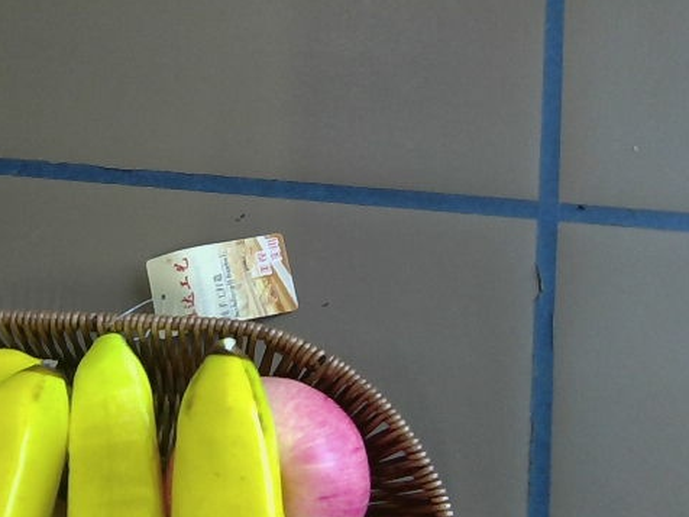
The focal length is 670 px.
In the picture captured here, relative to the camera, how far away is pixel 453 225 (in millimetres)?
353

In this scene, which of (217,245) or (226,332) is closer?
(226,332)

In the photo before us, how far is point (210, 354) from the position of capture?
9.35 inches

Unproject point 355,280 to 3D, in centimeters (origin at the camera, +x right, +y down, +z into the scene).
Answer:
(0.5, 1.1, 34.7)

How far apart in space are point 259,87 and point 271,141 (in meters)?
0.032

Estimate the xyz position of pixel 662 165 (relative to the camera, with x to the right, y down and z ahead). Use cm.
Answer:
(16.5, -4.8, 36.0)

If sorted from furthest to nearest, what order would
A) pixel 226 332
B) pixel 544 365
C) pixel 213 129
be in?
1. pixel 213 129
2. pixel 544 365
3. pixel 226 332

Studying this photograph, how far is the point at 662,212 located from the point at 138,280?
27.4 centimetres

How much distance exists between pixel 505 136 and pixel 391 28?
0.088 metres

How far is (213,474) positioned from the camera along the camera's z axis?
0.707 ft

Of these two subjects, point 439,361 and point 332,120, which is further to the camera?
point 332,120

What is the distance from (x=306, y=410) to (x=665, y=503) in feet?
0.617

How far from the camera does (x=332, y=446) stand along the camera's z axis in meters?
0.255

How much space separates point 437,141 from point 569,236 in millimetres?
84

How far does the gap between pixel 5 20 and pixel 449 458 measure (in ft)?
1.139

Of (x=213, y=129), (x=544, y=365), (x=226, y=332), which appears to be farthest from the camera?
(x=213, y=129)

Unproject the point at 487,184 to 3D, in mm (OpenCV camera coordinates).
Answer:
(75, -39, 358)

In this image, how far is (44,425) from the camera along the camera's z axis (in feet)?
0.801

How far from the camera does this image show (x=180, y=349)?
1.011 ft

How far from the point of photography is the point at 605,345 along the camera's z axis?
13.42 inches

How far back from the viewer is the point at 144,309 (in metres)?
0.344

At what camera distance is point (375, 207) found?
355 mm

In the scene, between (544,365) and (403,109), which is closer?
(544,365)
